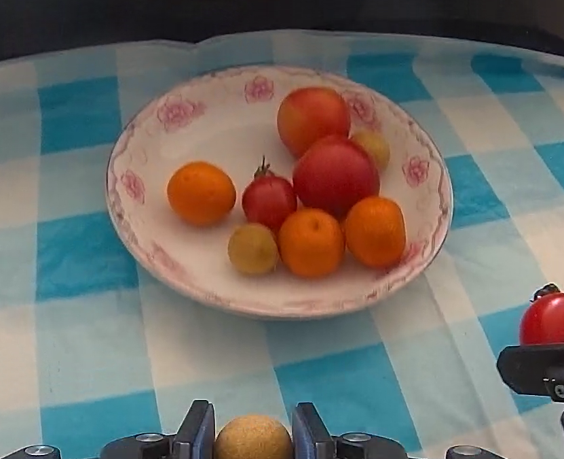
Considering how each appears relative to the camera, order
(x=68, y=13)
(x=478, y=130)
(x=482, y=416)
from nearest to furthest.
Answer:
(x=482, y=416) < (x=68, y=13) < (x=478, y=130)

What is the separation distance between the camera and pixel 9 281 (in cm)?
24.7

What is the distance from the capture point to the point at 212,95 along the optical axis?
1.041 ft

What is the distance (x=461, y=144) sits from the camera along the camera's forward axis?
33.7 centimetres

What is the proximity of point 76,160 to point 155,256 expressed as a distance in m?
0.121

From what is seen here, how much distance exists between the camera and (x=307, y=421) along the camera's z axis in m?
0.128

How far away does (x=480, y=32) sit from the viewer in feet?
1.233

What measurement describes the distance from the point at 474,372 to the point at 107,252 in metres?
0.204

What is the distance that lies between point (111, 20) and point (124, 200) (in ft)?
0.460

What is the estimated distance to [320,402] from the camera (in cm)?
22.3

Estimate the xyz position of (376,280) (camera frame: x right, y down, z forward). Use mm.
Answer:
(46, 24, 243)

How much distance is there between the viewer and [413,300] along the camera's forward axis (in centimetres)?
26.0

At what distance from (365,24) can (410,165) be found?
0.432 ft

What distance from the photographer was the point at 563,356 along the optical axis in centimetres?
14.4

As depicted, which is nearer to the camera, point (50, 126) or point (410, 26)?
point (50, 126)

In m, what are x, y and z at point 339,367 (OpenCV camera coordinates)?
(0.028, 0.065, 0.234)

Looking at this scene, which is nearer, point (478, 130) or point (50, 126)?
point (50, 126)

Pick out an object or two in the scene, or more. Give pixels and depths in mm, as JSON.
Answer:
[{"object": "tomato", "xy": [555, 317], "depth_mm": 168}, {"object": "white flowered plate", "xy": [149, 130], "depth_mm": 289}, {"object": "small tan round fruit", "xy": [254, 455], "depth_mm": 131}]
